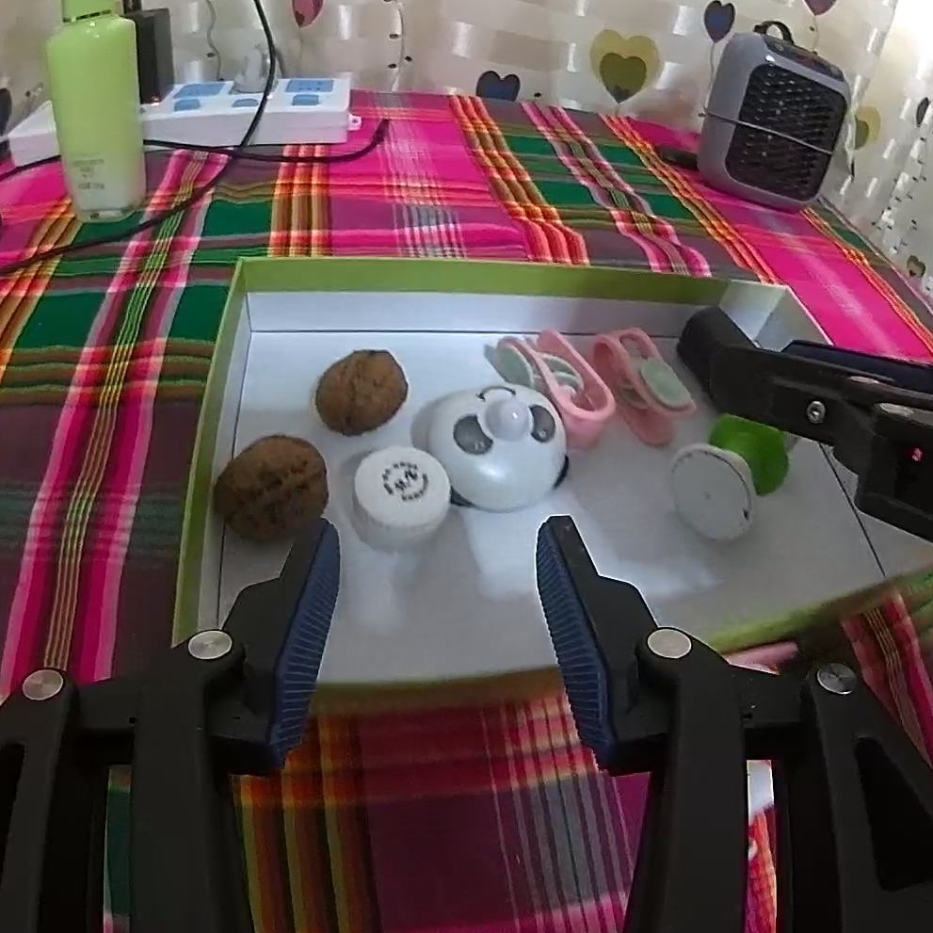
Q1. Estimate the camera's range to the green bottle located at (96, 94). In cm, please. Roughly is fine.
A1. 22

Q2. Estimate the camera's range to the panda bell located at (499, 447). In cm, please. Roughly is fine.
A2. 17

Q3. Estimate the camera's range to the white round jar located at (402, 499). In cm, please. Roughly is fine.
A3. 15

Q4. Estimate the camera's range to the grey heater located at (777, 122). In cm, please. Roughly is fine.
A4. 34

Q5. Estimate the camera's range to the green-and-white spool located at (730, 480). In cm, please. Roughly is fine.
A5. 16

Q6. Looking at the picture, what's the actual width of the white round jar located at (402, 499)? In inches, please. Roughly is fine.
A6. 1

